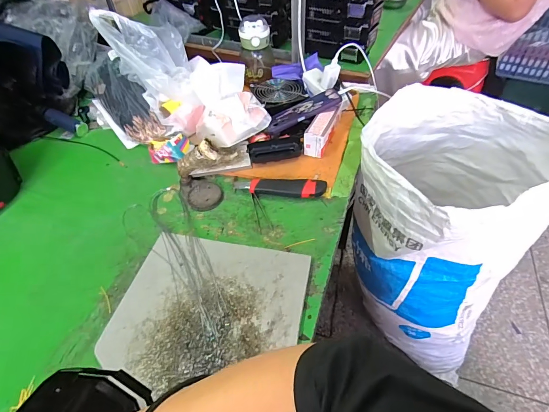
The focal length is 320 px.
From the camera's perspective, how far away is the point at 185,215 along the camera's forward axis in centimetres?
57.4

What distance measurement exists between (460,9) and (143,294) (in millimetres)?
1647

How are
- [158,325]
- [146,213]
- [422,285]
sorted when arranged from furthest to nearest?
[422,285], [146,213], [158,325]

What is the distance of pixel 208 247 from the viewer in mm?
509

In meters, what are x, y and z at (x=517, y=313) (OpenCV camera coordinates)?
(0.853, 0.378, 1.100)

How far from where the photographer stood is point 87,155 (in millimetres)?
714

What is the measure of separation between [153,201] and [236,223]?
17.5 cm

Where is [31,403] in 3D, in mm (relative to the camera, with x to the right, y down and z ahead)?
(-208, 170, 274)

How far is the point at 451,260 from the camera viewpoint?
590mm

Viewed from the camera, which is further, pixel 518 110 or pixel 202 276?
pixel 518 110

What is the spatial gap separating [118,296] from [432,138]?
74.7 cm

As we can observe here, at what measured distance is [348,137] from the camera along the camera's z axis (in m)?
0.692

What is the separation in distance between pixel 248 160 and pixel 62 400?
46.0cm

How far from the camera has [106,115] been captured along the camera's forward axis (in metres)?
0.768

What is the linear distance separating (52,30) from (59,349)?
867 mm

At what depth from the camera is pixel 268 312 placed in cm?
42.8

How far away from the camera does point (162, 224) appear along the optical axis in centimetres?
56.2

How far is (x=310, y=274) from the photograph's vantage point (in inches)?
18.73

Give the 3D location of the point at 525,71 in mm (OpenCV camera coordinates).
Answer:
(1427, -767, 1784)

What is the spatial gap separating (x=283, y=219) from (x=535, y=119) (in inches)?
20.20

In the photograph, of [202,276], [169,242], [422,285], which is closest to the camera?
[202,276]

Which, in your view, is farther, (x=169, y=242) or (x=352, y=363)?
(x=169, y=242)

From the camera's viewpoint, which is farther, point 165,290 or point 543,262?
point 543,262
